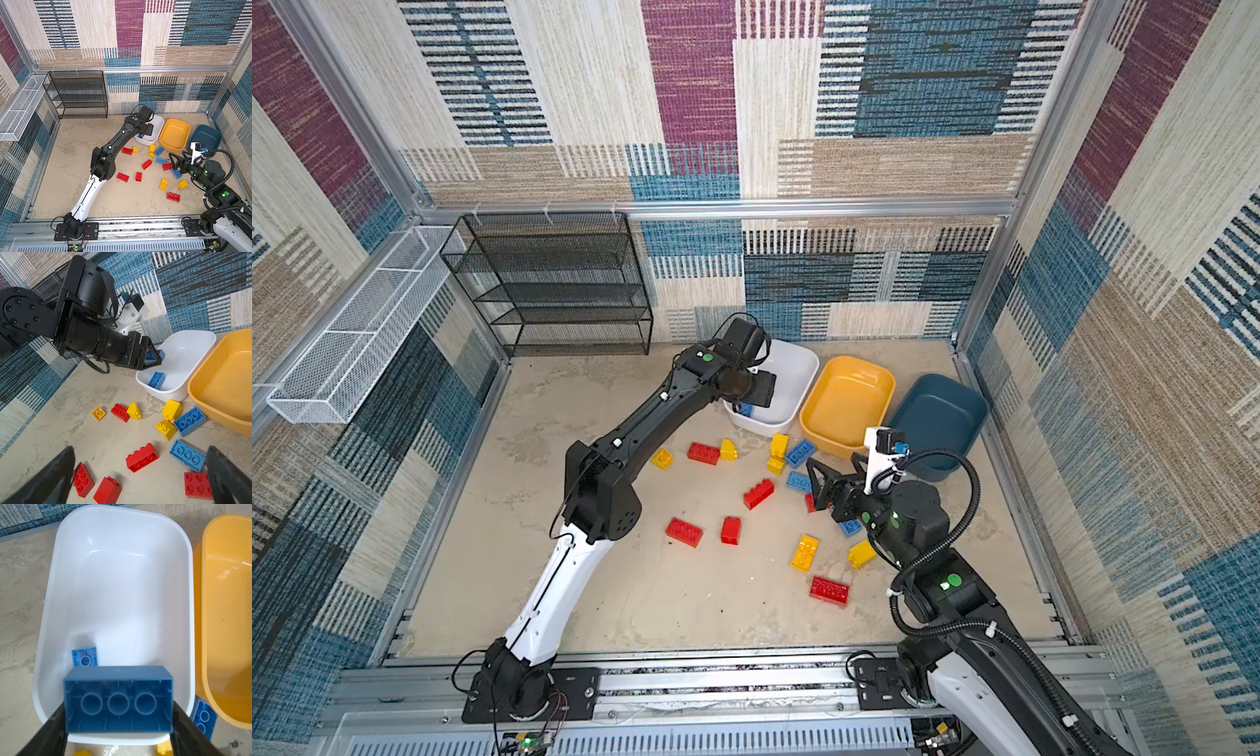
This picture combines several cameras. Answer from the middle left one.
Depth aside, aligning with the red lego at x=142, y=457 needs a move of 6 mm to the right and 188 mm down.
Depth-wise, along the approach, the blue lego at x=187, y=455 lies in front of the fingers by 124 mm.
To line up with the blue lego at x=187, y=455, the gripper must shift right.
